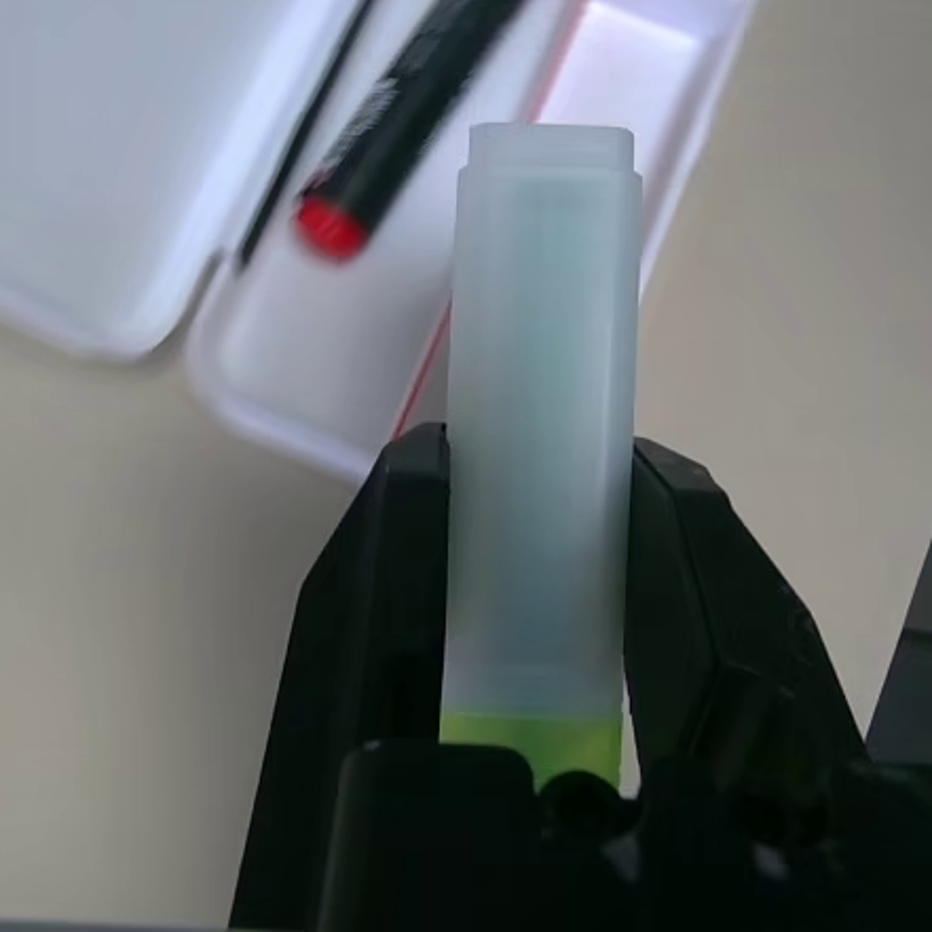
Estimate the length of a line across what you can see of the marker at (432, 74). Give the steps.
True span ≈ 1.6 cm
Edges: (401, 53), (461, 93)
Apparent span = √((461 - 401)² + (93 - 53)²) = 72 px
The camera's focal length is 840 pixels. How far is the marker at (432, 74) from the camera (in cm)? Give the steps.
Distance = focal length × true span / apparent span = 840 × 1.6 / 72 = 18.7 cm
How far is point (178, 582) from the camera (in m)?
0.178
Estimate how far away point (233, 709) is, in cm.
17.3
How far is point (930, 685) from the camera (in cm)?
32.4
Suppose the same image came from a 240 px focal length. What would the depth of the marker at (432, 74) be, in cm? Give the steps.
Distance = focal length × true span / apparent span = 240 × 1.6 / 72 = 5.3 cm
